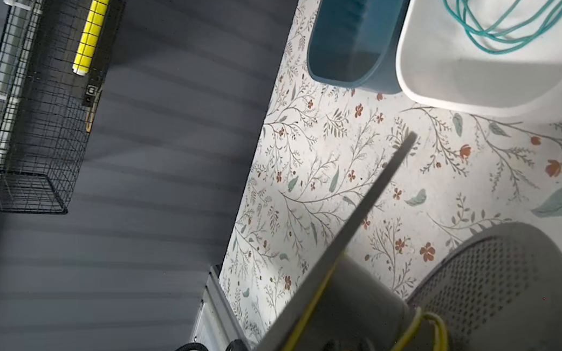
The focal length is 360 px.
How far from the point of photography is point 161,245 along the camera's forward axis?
77.0 cm

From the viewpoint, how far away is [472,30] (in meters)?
0.292

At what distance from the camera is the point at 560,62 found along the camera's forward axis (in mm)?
232

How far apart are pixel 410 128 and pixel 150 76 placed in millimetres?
485

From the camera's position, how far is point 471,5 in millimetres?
303

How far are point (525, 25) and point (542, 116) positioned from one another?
93 millimetres

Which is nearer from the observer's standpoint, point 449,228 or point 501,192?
point 501,192

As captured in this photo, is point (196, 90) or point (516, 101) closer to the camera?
point (516, 101)

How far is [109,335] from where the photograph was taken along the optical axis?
78.1 centimetres

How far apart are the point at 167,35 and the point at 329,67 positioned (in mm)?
343

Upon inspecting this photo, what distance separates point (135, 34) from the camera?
0.650 meters

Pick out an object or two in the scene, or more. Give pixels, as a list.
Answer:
- green cable (495, 48)
- white bin (523, 102)

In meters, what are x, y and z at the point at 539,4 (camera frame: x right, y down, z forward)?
(0.206, -0.128, 0.250)

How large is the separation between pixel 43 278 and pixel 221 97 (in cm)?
41.0

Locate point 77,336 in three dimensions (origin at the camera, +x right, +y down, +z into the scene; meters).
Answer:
(-0.354, 0.269, 0.758)

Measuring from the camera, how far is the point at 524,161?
0.249 m

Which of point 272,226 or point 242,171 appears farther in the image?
point 242,171

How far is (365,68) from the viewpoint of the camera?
0.446 meters
